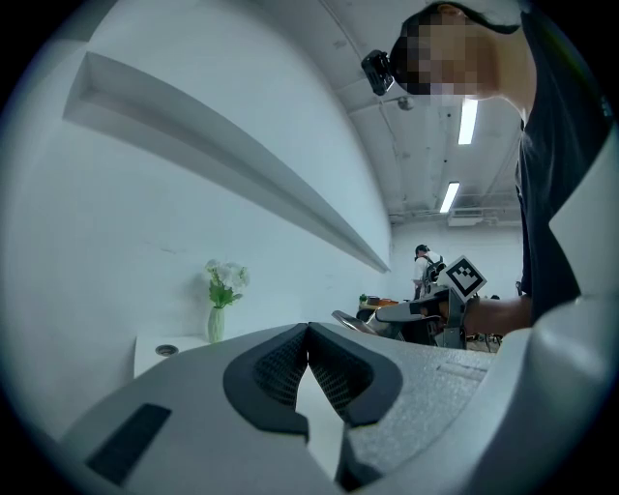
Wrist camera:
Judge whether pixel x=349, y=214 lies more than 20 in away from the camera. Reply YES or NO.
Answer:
YES
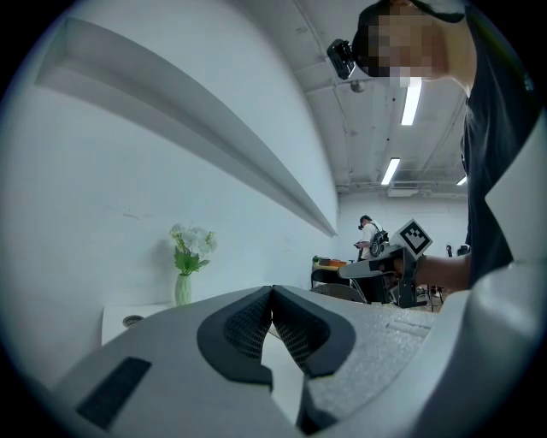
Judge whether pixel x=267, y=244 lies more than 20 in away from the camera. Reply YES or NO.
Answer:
YES
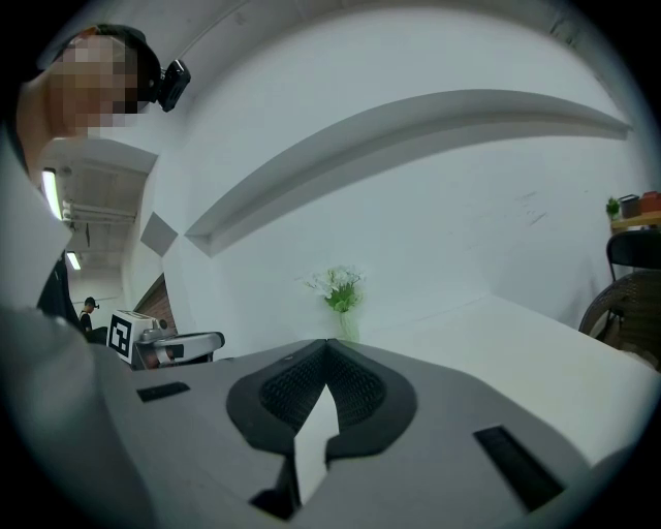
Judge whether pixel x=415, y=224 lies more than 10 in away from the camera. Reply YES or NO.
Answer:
YES
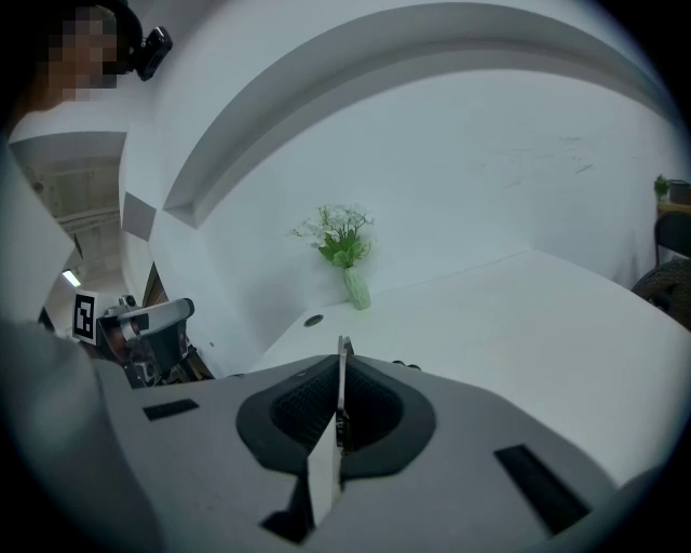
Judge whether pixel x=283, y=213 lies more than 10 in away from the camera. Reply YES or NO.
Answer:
YES
